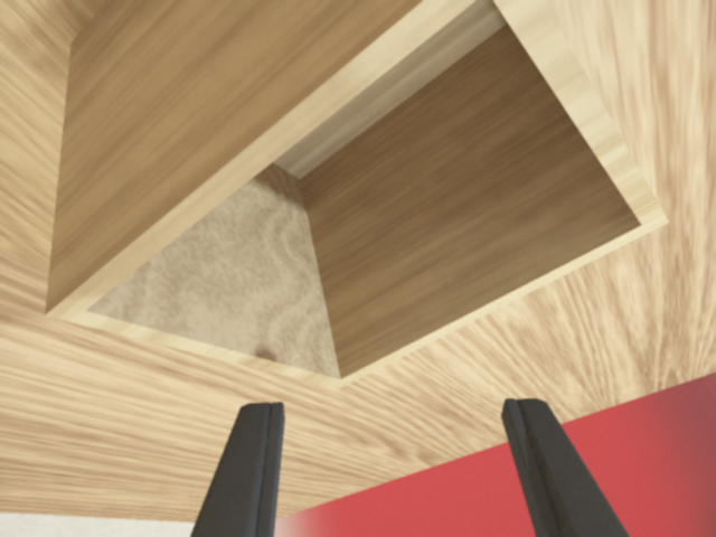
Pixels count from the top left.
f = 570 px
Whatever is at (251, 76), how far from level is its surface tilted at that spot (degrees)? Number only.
90

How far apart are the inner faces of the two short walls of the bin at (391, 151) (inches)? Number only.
3.9

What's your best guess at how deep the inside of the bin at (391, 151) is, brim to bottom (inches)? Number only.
3.4

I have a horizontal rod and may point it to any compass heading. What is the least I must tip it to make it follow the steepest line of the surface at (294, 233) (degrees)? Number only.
90

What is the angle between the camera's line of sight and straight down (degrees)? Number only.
58

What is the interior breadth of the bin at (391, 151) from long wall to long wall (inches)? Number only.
3.4

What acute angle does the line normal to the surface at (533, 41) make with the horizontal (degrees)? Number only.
90

